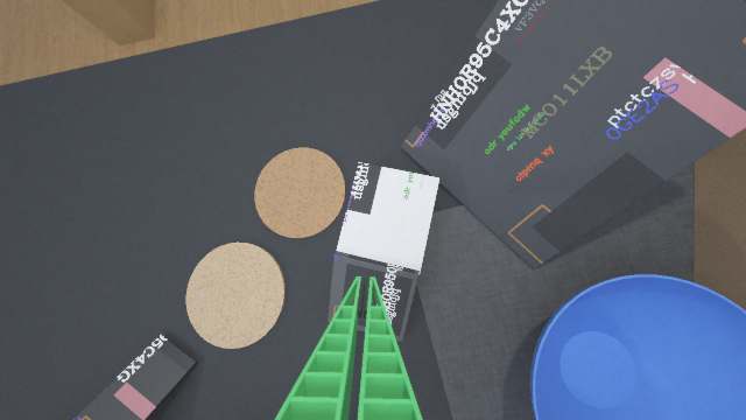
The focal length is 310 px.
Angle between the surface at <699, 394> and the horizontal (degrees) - 50 deg
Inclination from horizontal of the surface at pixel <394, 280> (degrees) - 34 deg
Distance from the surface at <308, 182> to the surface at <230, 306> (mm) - 140 mm
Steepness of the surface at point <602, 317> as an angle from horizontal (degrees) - 46 deg
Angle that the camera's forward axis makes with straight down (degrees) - 12 deg
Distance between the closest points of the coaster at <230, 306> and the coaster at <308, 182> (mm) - 20 mm
